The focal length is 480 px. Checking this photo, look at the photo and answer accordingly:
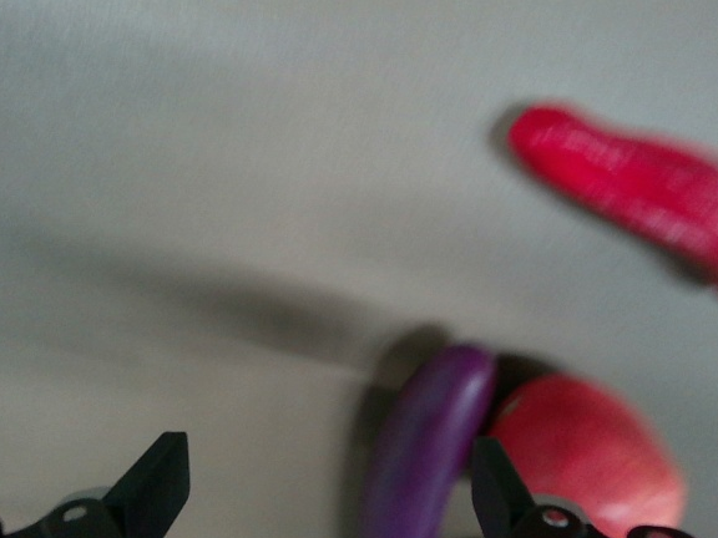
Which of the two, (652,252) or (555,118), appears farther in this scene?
(652,252)

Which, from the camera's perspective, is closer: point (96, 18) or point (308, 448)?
point (96, 18)

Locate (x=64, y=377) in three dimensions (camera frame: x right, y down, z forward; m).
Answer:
(-0.132, 0.049, 0.214)

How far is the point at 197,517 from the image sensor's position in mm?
240

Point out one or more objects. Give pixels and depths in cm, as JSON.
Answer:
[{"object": "purple eggplant", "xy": [424, 457], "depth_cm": 19.2}]

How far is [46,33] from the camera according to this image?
0.573 ft

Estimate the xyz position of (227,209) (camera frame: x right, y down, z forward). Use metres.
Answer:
(-0.053, -0.024, 0.196)

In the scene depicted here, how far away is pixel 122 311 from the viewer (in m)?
0.21

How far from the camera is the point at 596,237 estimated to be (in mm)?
207

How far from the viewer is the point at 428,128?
19.0 cm

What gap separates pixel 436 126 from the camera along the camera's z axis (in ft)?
0.62

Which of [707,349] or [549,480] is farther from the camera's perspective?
[707,349]

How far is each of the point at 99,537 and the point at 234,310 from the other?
0.398ft

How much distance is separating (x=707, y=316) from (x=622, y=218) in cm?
7.8

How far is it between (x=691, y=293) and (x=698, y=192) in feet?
0.21

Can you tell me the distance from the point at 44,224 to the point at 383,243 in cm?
13.8

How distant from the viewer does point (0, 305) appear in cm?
20.3

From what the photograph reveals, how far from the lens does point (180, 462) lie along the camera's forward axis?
0.14 meters
